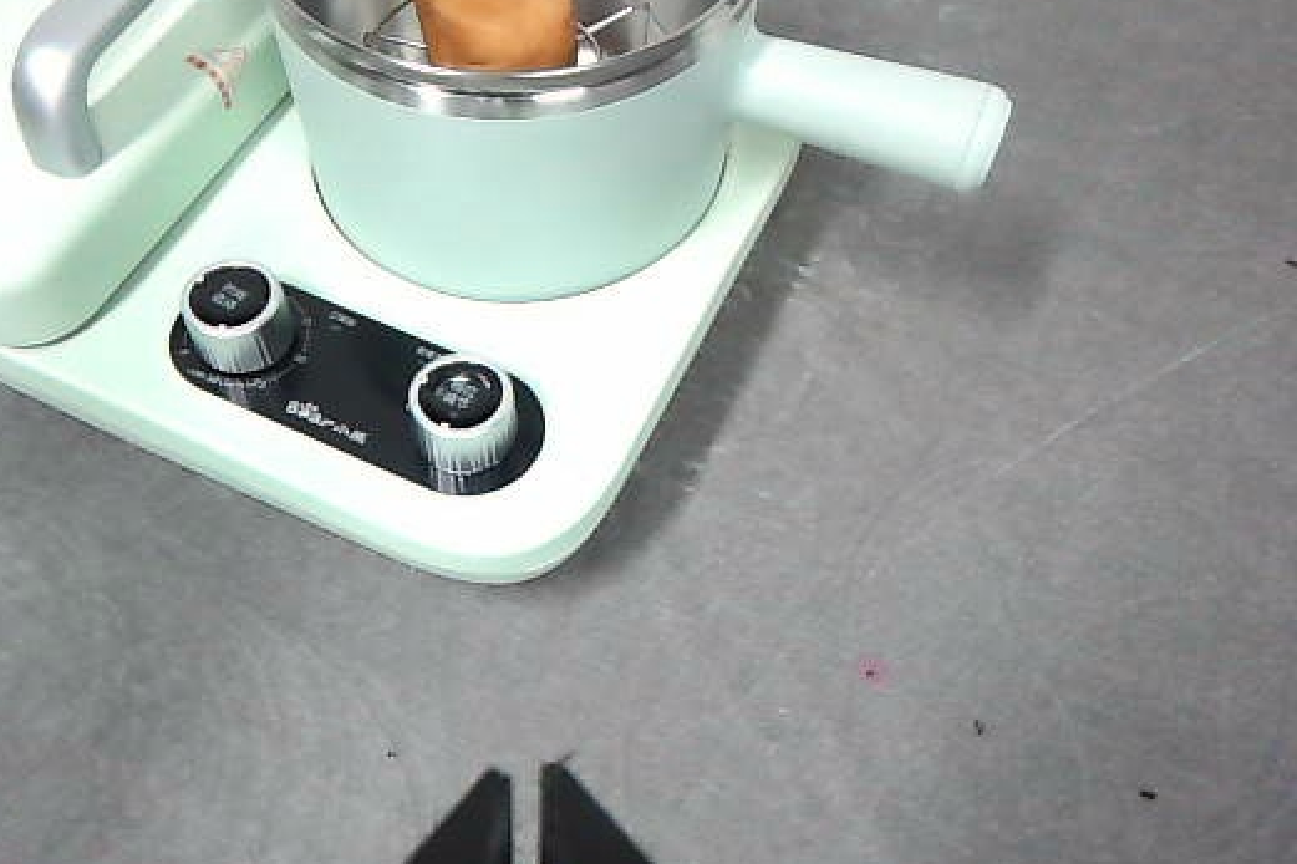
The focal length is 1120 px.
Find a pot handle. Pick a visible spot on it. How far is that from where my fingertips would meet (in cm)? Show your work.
Where the fingertips would meet: pixel (529, 806), depth ≈ 12.3 cm
Pot handle: pixel (924, 123), depth ≈ 33.5 cm
Ahead = object depth − fingertip depth = 33.5 − 12.3 = 21.2 cm
Right of the fingertips ≈ 11.9 cm
Down from the fingertips ≈ -15.3 cm
Straight-line distance = √(ahead² + right² + down²) = √(21.2² + 11.9² + (-15.3)²) = 28.7 cm
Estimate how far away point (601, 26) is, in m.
0.400
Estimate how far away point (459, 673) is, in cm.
38.0
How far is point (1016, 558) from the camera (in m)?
0.395
